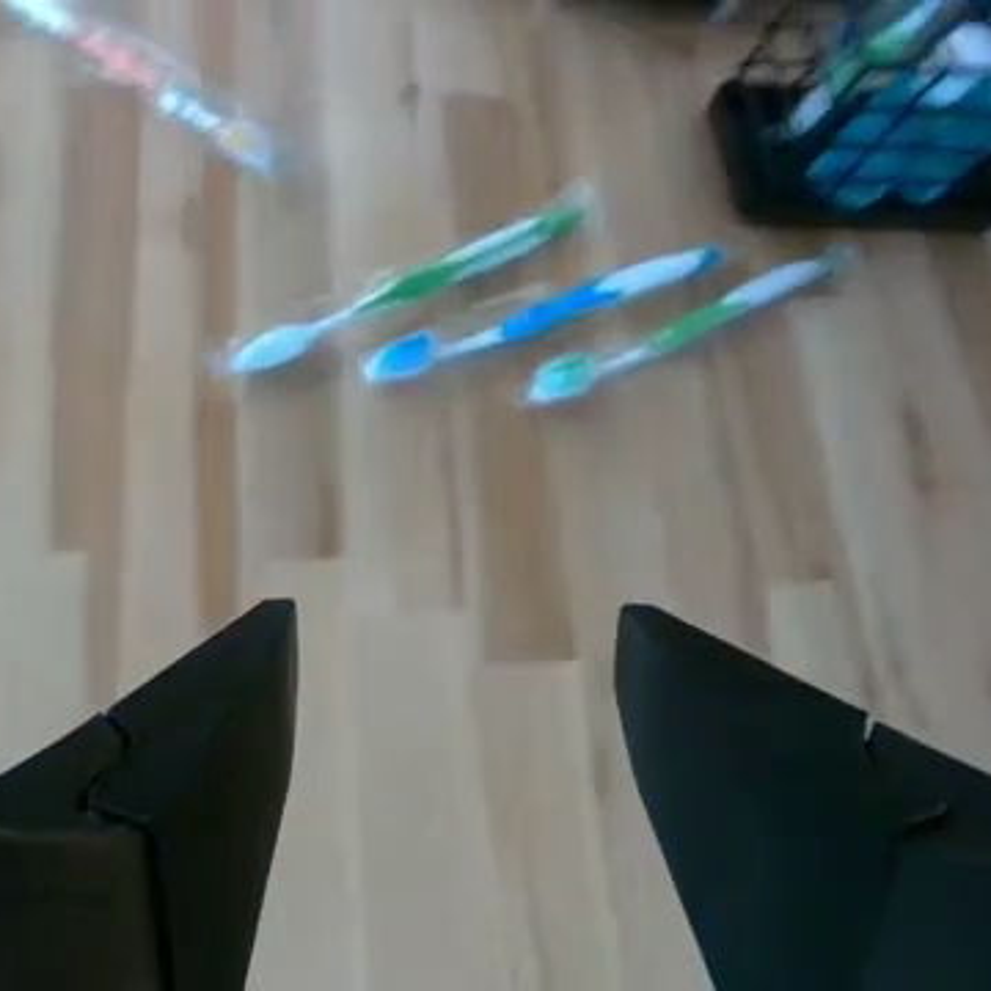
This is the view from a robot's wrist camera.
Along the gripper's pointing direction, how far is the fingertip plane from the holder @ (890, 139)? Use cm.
33.7 centimetres

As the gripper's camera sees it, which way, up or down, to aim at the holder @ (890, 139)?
up

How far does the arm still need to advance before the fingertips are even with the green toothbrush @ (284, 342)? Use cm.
26.7 centimetres

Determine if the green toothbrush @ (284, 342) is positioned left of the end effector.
yes

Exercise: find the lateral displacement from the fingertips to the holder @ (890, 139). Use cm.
22.0 centimetres to the right

